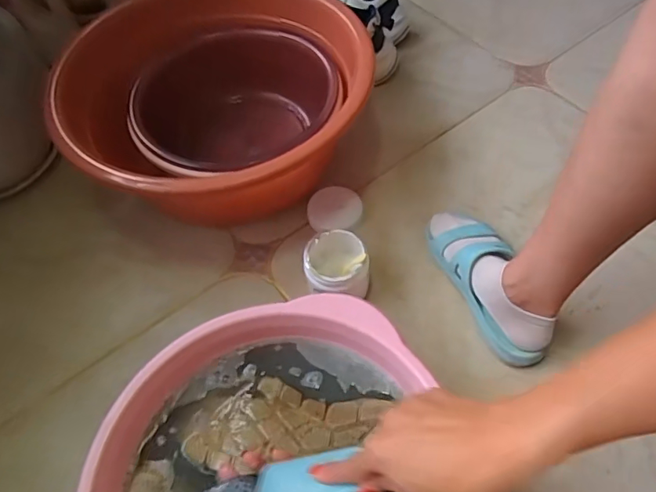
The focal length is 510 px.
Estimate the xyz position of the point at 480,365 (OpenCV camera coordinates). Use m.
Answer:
(0.197, 0.153, 0.648)

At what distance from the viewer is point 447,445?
32.6 centimetres

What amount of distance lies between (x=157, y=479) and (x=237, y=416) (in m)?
0.095

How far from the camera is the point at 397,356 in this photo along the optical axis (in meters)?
0.530

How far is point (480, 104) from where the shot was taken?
90.4cm

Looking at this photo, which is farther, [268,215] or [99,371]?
[268,215]

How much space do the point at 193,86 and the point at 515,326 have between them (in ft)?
2.145

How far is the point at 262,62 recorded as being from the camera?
0.858 m

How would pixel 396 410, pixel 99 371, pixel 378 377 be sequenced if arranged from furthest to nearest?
pixel 99 371
pixel 378 377
pixel 396 410

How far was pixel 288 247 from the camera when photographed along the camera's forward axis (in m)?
0.749

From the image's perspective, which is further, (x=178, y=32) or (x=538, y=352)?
(x=178, y=32)

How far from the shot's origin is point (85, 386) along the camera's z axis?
68.4 centimetres

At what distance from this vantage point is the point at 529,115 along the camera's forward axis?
0.874 m

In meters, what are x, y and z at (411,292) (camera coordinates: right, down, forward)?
(0.117, 0.066, 0.713)

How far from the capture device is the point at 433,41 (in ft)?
3.277

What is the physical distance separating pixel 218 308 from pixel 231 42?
0.442 meters

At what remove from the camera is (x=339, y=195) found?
796mm

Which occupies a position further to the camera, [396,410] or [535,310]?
[535,310]

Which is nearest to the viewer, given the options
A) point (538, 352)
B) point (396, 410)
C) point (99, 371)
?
point (396, 410)

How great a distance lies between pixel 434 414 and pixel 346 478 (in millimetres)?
98

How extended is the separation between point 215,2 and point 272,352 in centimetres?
61.5

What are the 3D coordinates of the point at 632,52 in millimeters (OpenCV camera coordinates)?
(222, -141, 364)

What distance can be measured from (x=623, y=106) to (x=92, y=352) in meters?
0.686
